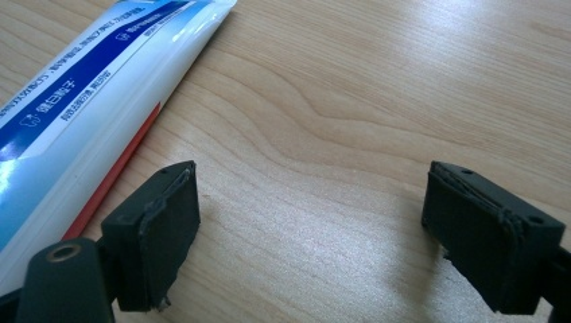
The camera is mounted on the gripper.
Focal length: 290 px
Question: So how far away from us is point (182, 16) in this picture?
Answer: 5.2 inches

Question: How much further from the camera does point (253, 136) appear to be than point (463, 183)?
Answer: 2.0 inches

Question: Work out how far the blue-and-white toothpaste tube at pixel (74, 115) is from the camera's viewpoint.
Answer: 3.6 inches

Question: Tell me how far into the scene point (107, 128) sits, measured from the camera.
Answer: 3.8 inches

